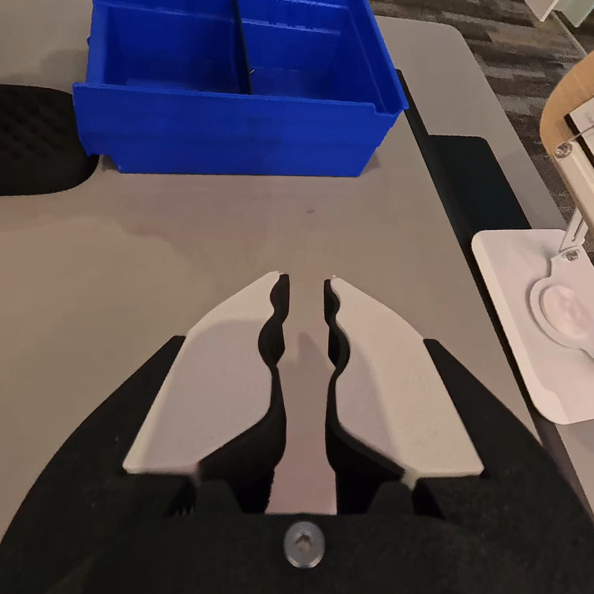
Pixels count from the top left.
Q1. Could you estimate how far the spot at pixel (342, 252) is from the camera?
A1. 365 mm.

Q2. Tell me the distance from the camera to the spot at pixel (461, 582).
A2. 43 mm.

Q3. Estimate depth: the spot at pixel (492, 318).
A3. 367 mm.

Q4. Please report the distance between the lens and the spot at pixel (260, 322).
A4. 99 mm.

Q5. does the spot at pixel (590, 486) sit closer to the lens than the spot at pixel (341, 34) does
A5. Yes.

